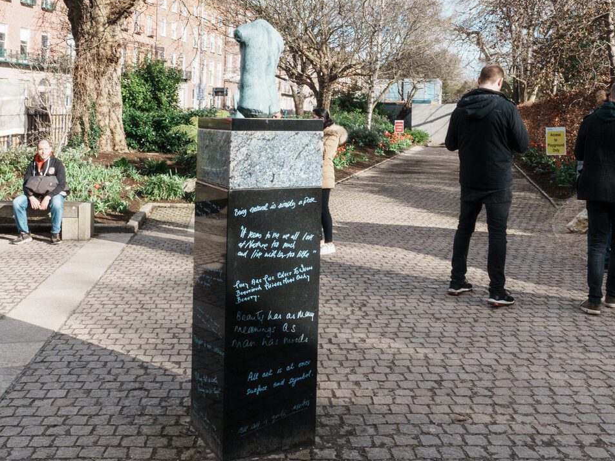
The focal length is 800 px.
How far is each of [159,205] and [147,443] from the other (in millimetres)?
9947

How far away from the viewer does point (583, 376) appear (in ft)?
16.9

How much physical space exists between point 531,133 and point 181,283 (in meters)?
22.4

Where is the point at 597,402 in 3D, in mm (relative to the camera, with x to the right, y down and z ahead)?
(1652, 982, 4688)

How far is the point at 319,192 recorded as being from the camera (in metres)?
3.86

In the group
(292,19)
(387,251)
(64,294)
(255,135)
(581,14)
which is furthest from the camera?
(292,19)

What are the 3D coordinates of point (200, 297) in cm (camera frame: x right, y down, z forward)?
(-53, 33, 391)

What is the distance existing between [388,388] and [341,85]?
3728 centimetres

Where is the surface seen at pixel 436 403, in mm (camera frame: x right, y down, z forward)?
(723, 977, 4576)

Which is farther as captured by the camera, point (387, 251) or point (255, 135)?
point (387, 251)

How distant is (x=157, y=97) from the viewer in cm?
2387

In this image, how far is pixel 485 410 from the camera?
177 inches

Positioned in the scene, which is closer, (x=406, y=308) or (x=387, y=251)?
(x=406, y=308)

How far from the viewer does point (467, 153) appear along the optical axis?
697 centimetres

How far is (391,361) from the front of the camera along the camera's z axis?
5357mm

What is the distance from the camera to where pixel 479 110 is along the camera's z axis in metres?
6.81

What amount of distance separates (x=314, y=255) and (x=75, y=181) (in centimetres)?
957

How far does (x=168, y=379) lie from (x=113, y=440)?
98 centimetres

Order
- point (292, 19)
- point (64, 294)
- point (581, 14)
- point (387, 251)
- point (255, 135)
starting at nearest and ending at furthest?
point (255, 135), point (64, 294), point (387, 251), point (581, 14), point (292, 19)

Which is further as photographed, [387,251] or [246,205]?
[387,251]

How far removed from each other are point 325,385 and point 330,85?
24.7 metres

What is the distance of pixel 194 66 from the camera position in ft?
234

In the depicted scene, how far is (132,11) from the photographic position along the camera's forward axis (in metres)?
18.0
